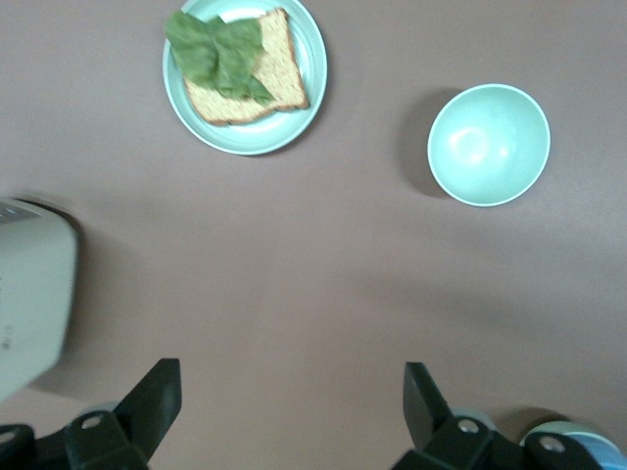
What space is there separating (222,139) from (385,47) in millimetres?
232

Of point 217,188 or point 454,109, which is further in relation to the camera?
point 217,188

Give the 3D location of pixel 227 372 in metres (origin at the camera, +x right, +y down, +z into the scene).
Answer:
(-0.132, 0.198, 0.562)

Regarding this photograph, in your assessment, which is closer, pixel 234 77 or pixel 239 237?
pixel 234 77

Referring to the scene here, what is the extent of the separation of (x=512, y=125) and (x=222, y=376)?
519 mm

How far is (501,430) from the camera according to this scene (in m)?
0.552

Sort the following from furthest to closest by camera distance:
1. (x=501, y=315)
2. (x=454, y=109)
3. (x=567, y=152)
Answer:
(x=501, y=315) > (x=567, y=152) > (x=454, y=109)

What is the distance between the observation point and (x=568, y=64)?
455 mm

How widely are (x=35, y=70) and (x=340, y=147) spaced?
41.2cm

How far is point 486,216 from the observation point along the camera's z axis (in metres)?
0.496

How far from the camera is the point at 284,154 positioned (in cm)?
49.6

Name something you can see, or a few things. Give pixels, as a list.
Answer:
- blue bowl (592, 443)

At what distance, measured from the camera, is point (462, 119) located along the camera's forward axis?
45.8cm

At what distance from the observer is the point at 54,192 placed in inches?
20.66

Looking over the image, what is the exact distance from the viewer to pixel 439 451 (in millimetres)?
91

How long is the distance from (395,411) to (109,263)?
0.468 meters

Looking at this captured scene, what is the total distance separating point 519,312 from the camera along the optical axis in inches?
20.36

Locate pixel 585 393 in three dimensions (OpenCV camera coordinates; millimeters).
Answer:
(381, 218, 533)
